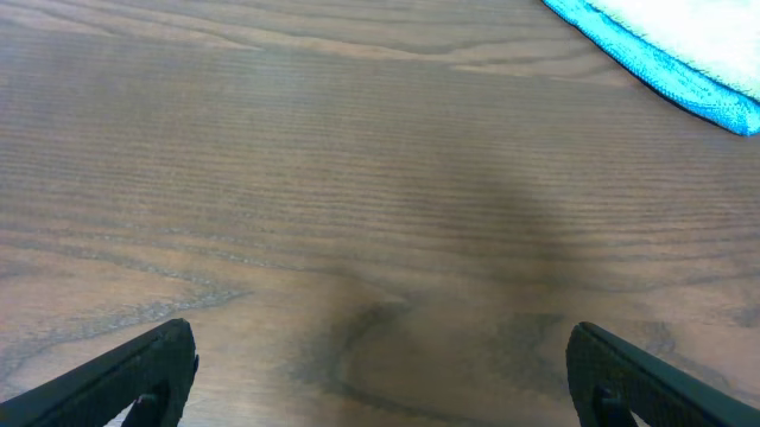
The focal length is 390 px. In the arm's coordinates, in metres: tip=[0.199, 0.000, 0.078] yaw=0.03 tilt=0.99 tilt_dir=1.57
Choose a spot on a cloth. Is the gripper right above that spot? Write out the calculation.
Cloth: pixel (703, 71)
Where the gripper would land: (364, 396)
Offset right in the image ≈ 0.248 m
Offset up in the image ≈ 0.224 m
Image right, in the arm's axes = (cos(yaw), sin(yaw)) = (cos(0.03), sin(0.03)) = (1.000, 0.030)
Image up, in the arm's axes = (-sin(yaw), cos(yaw)) = (-0.030, 1.000)
Move = offset right · image right + offset up · image up = 0.248 · (1.000, 0.030) + 0.224 · (-0.030, 1.000) = (0.241, 0.231) m
Target = tip + move = (0.199, 0.000) + (0.241, 0.231) = (0.440, 0.231) m
Length of the move = √(0.241² + 0.231²) = 0.334 m
Lined up (within 0.02 m)? 0.334 ≥ 0.02, so no
